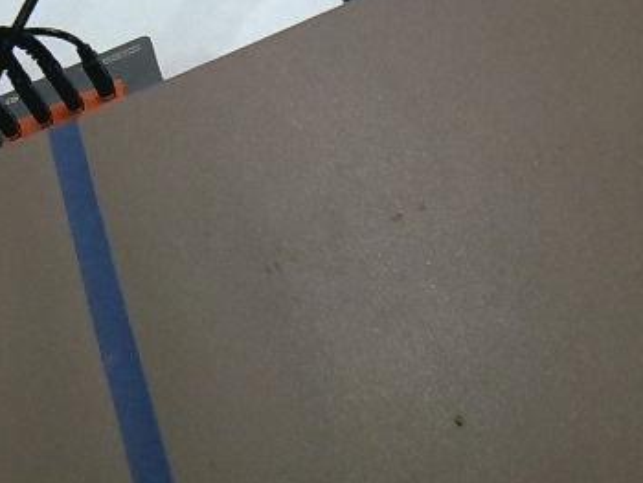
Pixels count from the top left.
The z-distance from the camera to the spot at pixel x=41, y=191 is 10 inches.
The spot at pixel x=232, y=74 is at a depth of 11 inches.
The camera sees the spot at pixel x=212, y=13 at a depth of 17 inches.
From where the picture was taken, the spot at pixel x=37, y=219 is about 10 inches away.
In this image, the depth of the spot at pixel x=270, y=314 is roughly 9 inches.
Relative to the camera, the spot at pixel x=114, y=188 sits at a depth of 10 inches.
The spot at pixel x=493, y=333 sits 9 inches from the camera.
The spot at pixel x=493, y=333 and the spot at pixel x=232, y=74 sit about 5 inches from each other.
